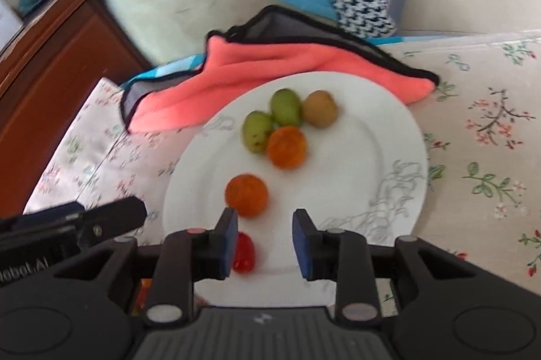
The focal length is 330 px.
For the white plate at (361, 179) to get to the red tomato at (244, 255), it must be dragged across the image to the left.
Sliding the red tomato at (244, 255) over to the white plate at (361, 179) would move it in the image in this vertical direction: up.
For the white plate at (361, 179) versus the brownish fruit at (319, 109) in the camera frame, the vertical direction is down.
